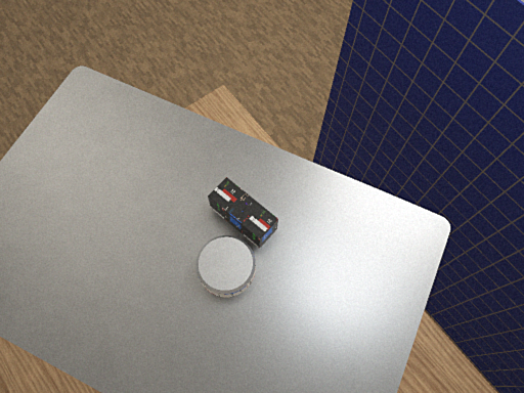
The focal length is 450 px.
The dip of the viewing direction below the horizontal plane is 67 deg.
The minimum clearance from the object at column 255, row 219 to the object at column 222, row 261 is 1.2 cm.
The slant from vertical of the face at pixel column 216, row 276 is 90 deg.
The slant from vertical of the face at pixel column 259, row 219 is 90 deg.
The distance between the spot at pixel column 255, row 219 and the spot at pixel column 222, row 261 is 7.6 cm.
